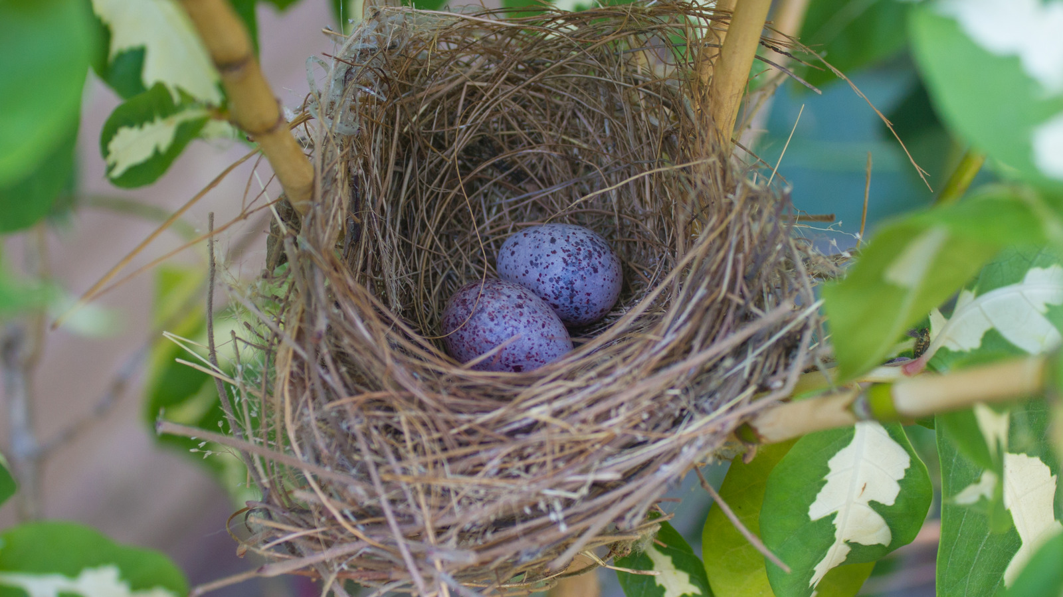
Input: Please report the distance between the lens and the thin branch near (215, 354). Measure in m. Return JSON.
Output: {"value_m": 0.123}
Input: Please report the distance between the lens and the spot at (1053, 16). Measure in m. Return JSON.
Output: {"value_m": 0.065}
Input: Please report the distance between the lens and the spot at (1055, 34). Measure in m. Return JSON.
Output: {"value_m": 0.064}
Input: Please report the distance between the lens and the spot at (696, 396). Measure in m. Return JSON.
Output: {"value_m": 0.114}
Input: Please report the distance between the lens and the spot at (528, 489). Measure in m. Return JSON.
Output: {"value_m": 0.104}
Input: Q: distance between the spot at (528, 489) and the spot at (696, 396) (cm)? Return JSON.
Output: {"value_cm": 2.9}
